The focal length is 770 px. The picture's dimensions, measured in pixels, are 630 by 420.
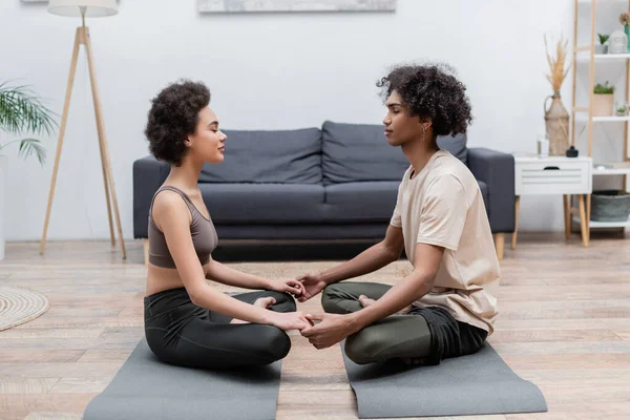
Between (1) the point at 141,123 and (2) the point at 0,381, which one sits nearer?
(2) the point at 0,381

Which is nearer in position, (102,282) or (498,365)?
(498,365)

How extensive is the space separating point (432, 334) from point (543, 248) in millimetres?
2513

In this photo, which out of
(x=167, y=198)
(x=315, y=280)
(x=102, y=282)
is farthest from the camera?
(x=102, y=282)

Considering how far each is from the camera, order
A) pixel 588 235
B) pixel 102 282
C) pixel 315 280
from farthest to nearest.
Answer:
pixel 588 235
pixel 102 282
pixel 315 280

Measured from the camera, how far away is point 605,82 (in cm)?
513

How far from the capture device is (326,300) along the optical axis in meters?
2.75

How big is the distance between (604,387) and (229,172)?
279 cm

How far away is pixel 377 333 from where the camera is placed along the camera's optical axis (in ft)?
7.48

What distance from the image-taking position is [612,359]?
8.42 ft

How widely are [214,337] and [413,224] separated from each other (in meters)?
0.72

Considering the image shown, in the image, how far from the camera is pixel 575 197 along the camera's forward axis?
5121mm

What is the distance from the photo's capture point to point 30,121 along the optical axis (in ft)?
15.6

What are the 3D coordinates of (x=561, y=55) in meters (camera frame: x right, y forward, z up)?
(1.53, 4.80, 0.96)

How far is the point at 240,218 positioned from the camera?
427 centimetres

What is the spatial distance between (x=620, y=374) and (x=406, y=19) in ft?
10.4

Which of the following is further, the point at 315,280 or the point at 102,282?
the point at 102,282

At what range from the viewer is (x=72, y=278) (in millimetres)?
3949

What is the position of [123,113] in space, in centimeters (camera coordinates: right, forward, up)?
(-126, 507, 63)

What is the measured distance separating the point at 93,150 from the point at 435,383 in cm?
346

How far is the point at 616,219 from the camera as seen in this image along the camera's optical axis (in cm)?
486

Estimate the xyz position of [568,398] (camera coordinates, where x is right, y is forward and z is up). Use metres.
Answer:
(0.73, 2.22, -0.54)

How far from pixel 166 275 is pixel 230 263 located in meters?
1.96
